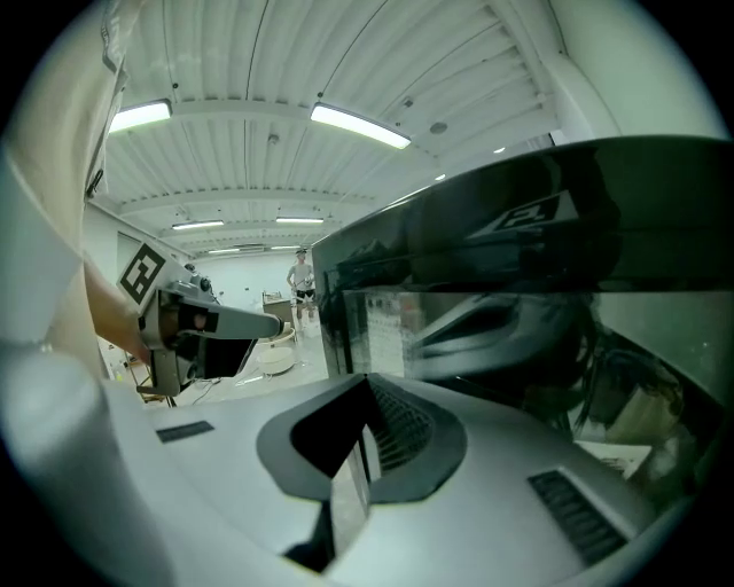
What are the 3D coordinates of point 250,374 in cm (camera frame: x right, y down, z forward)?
(-139.6, 105.7, 173.6)

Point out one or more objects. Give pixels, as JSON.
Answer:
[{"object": "reflective door glass", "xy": [516, 333]}]

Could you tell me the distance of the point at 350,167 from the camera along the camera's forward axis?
2632 mm

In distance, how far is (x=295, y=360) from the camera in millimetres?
2108

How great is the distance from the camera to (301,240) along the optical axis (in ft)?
18.997

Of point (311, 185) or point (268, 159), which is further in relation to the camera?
point (311, 185)

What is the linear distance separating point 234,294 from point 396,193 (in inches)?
234.44

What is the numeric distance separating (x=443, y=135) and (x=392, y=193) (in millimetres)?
1698

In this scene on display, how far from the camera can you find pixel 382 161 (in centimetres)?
247.9

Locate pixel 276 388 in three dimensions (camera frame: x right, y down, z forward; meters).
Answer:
(-0.899, 1.022, 1.489)

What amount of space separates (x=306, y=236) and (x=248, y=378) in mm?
5131

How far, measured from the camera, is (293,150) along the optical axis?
76.50 inches

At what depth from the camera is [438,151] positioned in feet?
7.447

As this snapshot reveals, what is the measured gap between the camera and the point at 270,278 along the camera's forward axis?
5.659 metres

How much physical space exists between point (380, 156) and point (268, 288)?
5366 millimetres

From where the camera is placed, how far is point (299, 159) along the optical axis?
2182 millimetres

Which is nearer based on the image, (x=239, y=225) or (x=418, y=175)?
(x=418, y=175)

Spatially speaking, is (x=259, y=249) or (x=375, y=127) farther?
(x=259, y=249)
